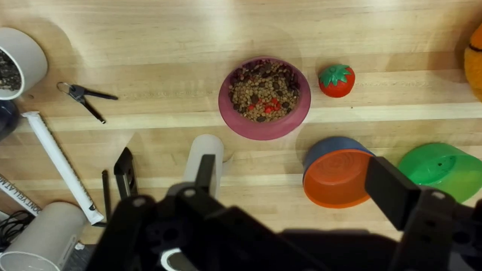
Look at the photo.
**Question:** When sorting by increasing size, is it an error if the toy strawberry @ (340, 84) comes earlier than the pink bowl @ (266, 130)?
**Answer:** No.

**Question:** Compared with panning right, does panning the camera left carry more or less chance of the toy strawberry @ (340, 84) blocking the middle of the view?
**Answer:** Less.

